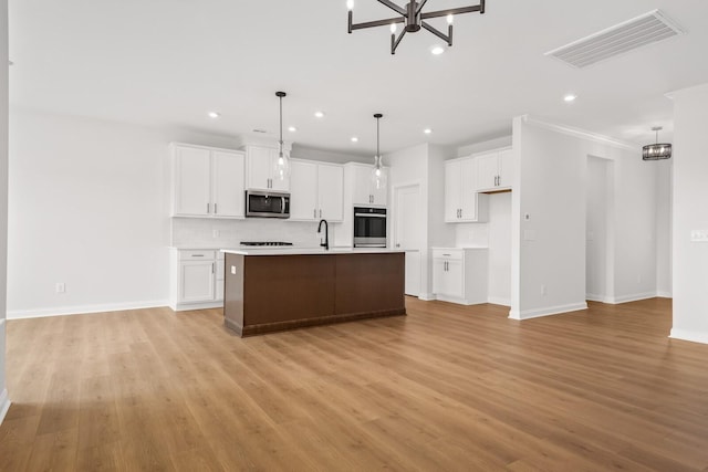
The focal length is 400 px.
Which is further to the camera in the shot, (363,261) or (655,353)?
(363,261)

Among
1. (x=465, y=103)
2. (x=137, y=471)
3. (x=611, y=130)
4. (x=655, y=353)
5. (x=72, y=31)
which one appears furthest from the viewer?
(x=611, y=130)

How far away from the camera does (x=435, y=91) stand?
4457mm

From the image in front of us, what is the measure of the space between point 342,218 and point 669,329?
16.5ft

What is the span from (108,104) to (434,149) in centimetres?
490

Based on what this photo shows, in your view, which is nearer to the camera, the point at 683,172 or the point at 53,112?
the point at 683,172

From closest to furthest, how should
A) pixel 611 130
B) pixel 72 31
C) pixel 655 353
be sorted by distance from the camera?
pixel 72 31, pixel 655 353, pixel 611 130

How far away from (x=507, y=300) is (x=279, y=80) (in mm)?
4789

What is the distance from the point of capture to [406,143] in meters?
7.01

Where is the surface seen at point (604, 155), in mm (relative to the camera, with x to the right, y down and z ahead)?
(4033, -1300, 6422)

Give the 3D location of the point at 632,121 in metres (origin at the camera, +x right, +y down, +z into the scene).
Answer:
(3.78, -1.56, 5.41)

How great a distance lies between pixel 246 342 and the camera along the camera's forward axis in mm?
4062

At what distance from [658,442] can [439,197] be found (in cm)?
527

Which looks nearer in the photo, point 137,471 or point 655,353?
point 137,471

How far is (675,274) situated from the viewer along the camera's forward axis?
4.34 m

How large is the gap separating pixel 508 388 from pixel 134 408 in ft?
8.18

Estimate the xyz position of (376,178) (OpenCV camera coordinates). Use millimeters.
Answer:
(284, -721, 5000)

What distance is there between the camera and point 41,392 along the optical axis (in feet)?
8.82

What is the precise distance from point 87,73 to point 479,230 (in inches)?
230

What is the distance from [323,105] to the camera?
4977mm

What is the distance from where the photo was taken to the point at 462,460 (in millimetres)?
1923

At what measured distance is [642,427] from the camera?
7.47ft

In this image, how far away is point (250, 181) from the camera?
6391 mm
